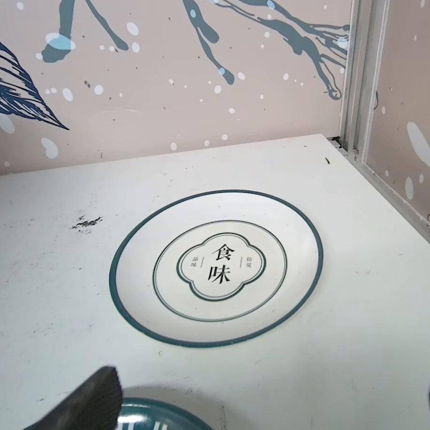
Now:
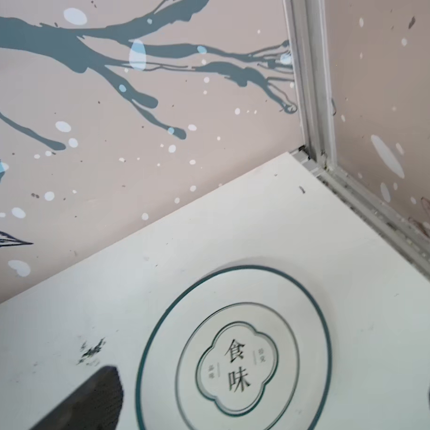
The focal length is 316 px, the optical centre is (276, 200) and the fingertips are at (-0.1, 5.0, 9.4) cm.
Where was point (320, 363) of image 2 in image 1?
[306, 280]
